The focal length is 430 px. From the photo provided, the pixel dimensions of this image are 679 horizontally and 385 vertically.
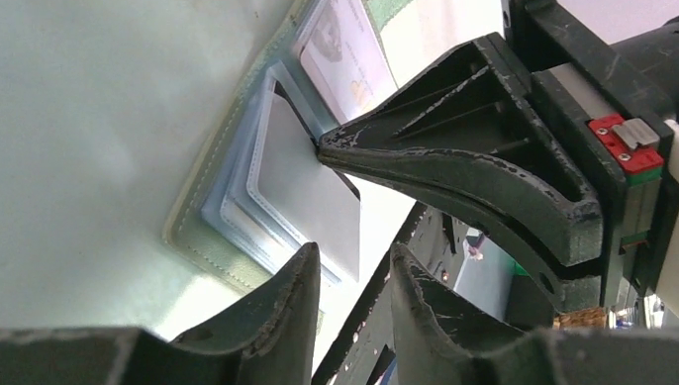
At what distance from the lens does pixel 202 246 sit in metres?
0.14

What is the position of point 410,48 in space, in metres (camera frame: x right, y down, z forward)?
(0.050, -0.102, 0.299)

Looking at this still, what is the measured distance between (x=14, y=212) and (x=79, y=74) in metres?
0.04

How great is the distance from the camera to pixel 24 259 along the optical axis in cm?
10.2

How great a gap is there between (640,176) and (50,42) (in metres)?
0.14

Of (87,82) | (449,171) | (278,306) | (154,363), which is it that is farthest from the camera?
(449,171)

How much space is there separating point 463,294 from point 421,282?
1.287 feet

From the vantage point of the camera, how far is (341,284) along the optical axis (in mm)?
200

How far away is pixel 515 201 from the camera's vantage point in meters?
0.12

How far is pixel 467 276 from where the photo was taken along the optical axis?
479 millimetres

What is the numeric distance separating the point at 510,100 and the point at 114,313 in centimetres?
13.7

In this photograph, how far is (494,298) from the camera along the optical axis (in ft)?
2.06

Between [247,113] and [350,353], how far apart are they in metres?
0.15

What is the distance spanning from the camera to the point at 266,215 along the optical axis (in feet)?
0.49

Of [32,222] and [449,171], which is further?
[449,171]

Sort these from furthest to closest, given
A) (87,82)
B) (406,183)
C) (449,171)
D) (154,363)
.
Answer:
1. (406,183)
2. (449,171)
3. (87,82)
4. (154,363)

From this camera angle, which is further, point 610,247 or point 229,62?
point 229,62

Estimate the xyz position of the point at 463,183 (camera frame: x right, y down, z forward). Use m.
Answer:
(0.042, -0.003, 0.141)

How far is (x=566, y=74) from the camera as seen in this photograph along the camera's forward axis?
0.395 ft

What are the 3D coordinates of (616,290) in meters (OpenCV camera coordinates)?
(0.082, 0.029, 0.121)

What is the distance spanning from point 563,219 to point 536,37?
0.07 m

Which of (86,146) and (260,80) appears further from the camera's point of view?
(260,80)

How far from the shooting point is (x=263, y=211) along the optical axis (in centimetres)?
14.9
